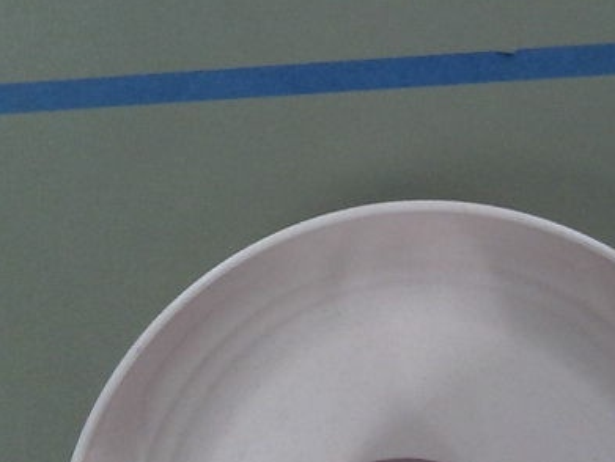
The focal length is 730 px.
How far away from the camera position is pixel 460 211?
0.195 m

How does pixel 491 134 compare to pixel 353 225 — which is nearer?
pixel 353 225

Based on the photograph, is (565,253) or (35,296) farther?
(35,296)

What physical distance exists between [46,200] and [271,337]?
0.285 ft

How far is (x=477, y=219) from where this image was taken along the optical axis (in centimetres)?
19.6

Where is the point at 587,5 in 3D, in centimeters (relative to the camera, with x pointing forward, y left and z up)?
(22.2, -8.7, 7.0)

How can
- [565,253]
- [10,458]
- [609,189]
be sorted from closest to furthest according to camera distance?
[565,253] < [609,189] < [10,458]

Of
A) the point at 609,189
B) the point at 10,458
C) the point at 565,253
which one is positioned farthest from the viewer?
the point at 10,458

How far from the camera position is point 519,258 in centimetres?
19.9

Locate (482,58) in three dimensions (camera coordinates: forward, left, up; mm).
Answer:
(225, -54, 54)

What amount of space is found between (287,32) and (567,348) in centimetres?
13.0

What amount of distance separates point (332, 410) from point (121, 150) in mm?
106

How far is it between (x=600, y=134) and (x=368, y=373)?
0.331 ft

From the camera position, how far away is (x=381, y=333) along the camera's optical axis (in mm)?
214

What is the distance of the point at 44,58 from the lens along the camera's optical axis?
0.248 m

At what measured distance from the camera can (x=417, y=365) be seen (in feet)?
0.693

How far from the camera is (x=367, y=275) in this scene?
0.211 meters

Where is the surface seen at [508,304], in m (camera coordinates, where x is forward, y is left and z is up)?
(0.206, -0.058, -0.021)

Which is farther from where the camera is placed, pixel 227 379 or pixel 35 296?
pixel 35 296

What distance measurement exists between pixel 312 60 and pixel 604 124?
93 millimetres

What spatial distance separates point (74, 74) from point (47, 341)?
0.086m

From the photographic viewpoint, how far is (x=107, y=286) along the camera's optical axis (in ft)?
0.775

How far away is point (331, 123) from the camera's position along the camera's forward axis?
0.231 meters
